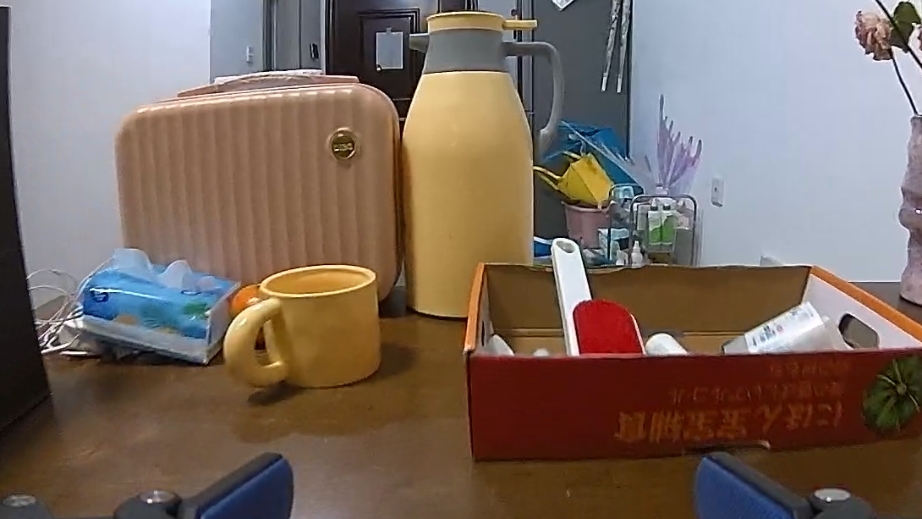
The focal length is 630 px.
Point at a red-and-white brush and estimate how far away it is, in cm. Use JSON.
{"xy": [596, 314], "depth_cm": 47.7}
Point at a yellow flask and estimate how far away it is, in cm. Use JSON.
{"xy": [469, 170], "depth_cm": 61.3}
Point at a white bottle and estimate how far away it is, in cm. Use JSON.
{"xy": [787, 330], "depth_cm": 40.7}
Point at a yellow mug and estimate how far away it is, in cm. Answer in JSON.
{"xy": [313, 324], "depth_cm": 46.5}
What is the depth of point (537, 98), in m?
3.090
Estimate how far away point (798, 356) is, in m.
0.352
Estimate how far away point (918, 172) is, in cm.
65.7
